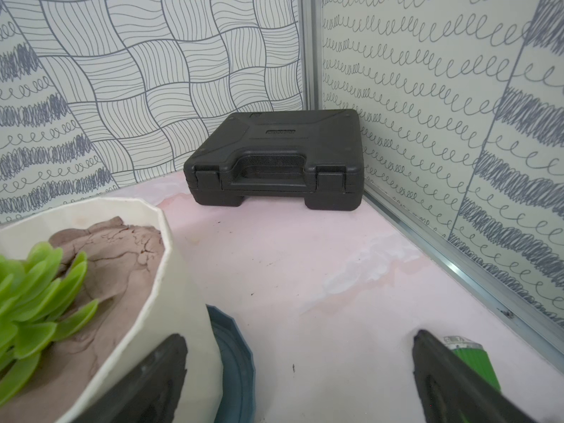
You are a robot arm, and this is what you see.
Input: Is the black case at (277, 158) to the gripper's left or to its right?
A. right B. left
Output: B.
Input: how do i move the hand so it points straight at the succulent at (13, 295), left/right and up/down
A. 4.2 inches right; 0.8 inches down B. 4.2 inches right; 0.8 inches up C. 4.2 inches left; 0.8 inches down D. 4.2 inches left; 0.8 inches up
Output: D.
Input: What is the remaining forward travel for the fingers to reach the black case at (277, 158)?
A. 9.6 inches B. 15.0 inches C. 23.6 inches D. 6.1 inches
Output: A.
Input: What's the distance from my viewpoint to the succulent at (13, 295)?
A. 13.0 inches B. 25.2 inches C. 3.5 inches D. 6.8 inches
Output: C.
